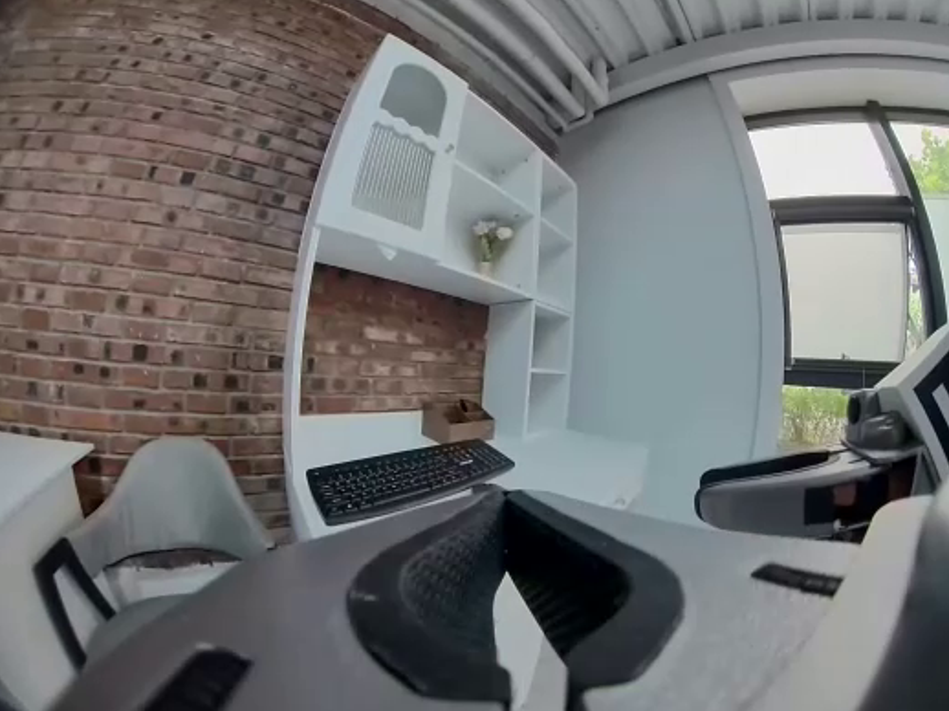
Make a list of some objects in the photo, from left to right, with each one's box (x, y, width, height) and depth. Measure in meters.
black keyboard: [306, 440, 209, 84]; 0.425 m
white shelf cabinet: [311, 37, 266, 401]; 0.592 m
brown box: [421, 399, 74, 44]; 0.916 m

